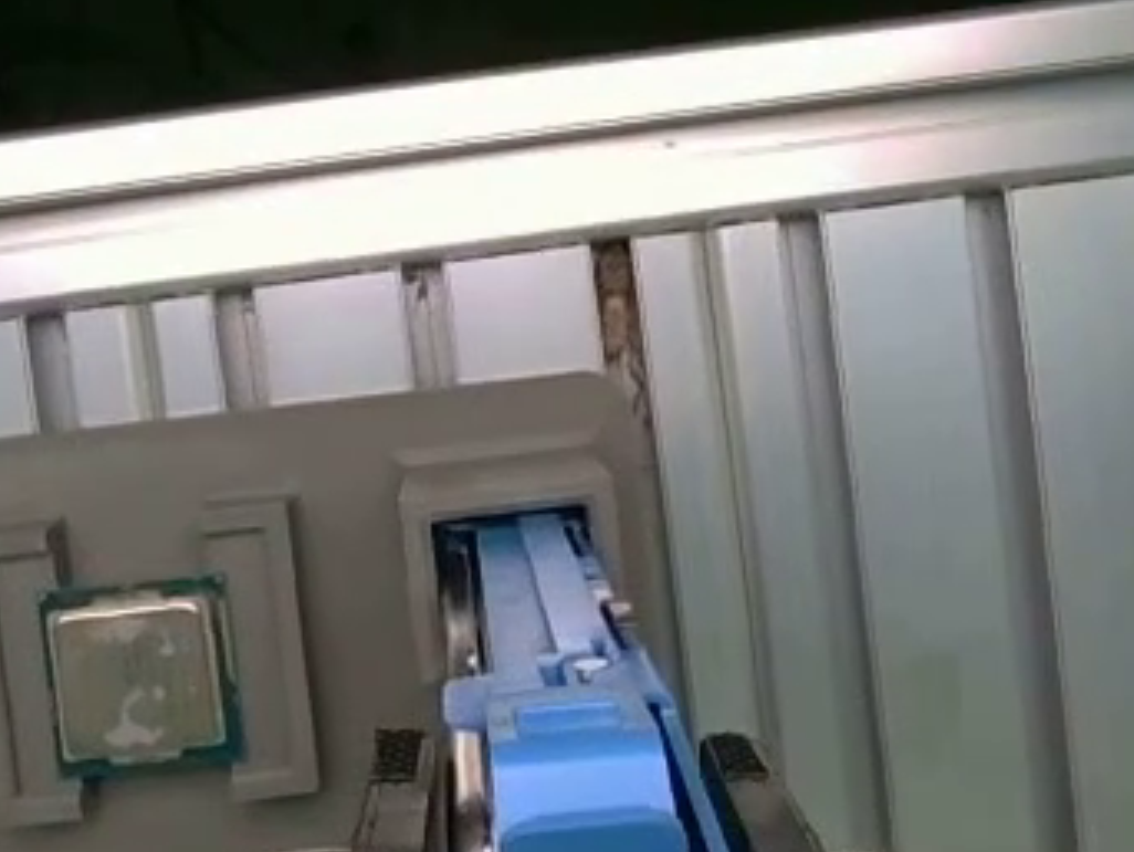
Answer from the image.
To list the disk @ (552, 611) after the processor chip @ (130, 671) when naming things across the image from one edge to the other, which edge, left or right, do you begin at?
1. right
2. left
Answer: 2.
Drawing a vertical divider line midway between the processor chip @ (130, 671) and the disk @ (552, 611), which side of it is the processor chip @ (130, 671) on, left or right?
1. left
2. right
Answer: 1.
